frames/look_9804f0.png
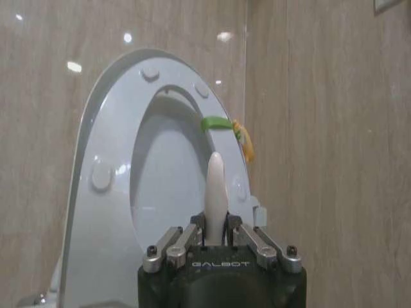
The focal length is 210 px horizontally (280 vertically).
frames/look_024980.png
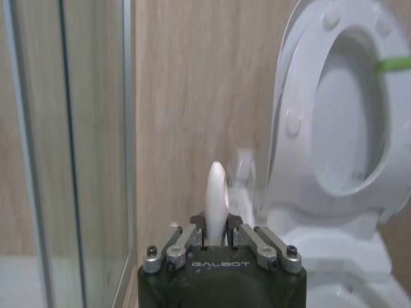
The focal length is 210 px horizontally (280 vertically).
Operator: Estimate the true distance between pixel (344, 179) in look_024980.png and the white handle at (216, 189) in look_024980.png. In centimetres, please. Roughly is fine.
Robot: 55
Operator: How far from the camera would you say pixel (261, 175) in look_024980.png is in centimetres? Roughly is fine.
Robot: 55
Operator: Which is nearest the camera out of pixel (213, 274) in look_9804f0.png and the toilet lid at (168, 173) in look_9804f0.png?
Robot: pixel (213, 274) in look_9804f0.png
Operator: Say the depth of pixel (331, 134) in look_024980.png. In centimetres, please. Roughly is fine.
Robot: 57
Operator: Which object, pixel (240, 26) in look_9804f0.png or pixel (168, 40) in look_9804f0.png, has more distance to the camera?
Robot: pixel (240, 26) in look_9804f0.png
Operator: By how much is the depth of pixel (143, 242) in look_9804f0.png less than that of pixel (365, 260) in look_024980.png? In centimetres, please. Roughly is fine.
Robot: 11
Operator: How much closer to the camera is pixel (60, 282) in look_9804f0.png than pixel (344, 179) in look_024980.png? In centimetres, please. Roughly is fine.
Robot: 26
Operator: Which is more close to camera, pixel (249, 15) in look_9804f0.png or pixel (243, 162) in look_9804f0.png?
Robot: pixel (243, 162) in look_9804f0.png
